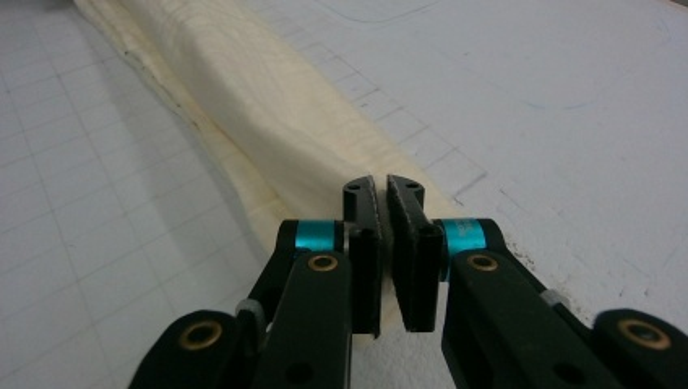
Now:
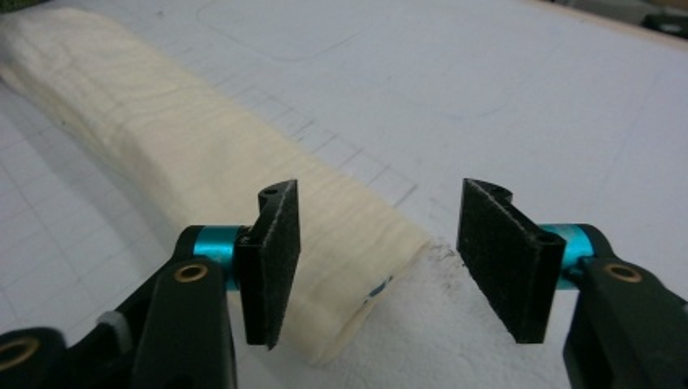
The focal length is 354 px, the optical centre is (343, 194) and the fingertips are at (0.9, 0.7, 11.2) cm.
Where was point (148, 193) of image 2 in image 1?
[203, 137]
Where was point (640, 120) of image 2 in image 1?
out of view
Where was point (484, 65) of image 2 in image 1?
[575, 54]
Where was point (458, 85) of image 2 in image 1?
[543, 71]
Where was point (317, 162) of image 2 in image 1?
[378, 132]
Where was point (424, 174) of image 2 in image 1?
[495, 162]
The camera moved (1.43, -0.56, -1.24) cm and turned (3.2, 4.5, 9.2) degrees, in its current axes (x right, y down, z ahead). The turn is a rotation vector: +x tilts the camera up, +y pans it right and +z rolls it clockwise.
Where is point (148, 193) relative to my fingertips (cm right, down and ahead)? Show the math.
Same point in image 1: (203, 137)
Lens distortion: small
Without the rotation = (203, 137) rotated by (-3.2, -4.5, -9.2) degrees = (165, 181)
Shift in x = 165 - 148 = 17 px
Pixels from centre = 165 - 343 = -178 px
Depth = (focal length * move right - pixels from centre * move ahead) / shift = (354 * 1.43 - (-178) * (-1.24)) / 17 = (506.22 - 220.72) / 17 = 285.5 / 17 = 16.8 cm
Right of the camera = (x - centre x) * depth / focal length = (148 - 343) * 16.8 / 354 = -9.3 cm
Down from the camera = (y - centre y) * depth / focal length = (193 - 194) * 16.8 / 354 = 0.0 cm
Offset = (right, down, depth) - fingertips = (-9.3, 0.0, 16.8) - (0.9, 0.7, 11.2) = (-10.2, -0.7, 5.6) cm
Between the fingers? no
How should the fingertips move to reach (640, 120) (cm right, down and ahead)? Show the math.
Same point in image 1: out of view, so can't triangulate
Estimated depth: about 22.2 cm
Right of the camera: about 18.8 cm
Down from the camera: about -4.7 cm
Offset = (right, down, depth) - fingertips = (18.8, -4.7, 22.2) - (0.9, 0.7, 11.2) = (17.9, -5.4, 11.0) cm
Between the fingers? no
